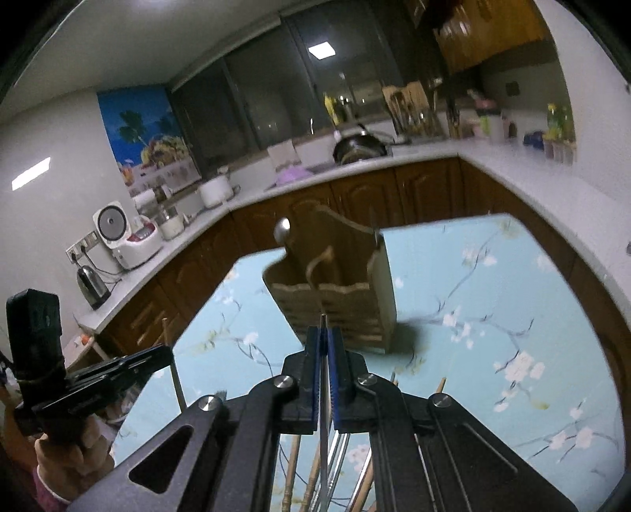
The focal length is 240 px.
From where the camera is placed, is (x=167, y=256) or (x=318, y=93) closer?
(x=167, y=256)

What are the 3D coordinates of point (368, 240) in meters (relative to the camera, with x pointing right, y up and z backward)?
(0.055, 0.032, -0.271)

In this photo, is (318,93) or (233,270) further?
(318,93)

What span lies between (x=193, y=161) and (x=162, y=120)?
0.516 meters

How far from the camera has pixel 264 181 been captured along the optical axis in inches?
72.49

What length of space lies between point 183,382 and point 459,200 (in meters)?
1.295

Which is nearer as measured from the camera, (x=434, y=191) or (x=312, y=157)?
(x=434, y=191)

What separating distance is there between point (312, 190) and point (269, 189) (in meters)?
0.339

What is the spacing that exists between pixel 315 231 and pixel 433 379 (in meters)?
0.226

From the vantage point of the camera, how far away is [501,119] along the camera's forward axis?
0.777 meters

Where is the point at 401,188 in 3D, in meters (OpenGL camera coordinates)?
(0.402, 0.400, -1.097)

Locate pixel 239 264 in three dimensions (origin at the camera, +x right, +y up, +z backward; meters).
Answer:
(-0.231, 0.014, -0.675)

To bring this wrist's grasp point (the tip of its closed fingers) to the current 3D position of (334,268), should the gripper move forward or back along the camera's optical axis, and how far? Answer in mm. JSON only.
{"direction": "forward", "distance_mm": 160}

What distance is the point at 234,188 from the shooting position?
6.044 feet

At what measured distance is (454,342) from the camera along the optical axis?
257 millimetres

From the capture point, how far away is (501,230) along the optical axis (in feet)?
1.290

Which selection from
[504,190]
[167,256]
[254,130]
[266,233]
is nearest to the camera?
[504,190]

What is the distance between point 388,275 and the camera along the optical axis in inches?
10.79

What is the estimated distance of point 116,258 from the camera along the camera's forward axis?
89.0 centimetres

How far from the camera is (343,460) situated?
187mm

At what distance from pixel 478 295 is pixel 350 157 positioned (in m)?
1.091

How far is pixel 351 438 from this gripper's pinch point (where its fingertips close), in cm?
16.4

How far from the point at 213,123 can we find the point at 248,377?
7.396 ft

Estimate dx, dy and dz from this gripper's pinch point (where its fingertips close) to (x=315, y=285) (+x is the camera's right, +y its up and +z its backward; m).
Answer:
(-0.005, 0.019, -0.135)

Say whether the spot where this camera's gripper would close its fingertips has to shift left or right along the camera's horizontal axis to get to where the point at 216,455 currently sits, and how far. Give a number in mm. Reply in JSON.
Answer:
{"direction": "left", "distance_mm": 29}

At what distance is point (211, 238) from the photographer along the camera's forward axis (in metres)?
1.306

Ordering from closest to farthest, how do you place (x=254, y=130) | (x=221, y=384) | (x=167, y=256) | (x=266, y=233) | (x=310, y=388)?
(x=310, y=388), (x=221, y=384), (x=167, y=256), (x=266, y=233), (x=254, y=130)
